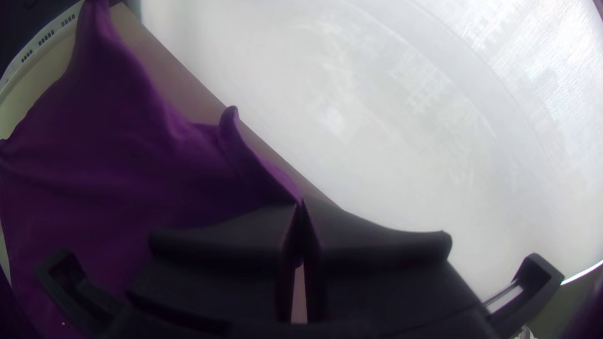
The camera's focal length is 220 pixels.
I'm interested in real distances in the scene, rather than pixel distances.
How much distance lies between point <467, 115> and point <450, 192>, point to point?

0.167 m

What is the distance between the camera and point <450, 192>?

0.361 m

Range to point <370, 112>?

0.389 m

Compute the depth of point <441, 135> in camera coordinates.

0.334 m

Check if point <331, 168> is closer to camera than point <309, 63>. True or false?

true

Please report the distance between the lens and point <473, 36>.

0.229 m

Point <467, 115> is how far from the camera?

0.292 m

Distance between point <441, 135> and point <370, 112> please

0.145 m

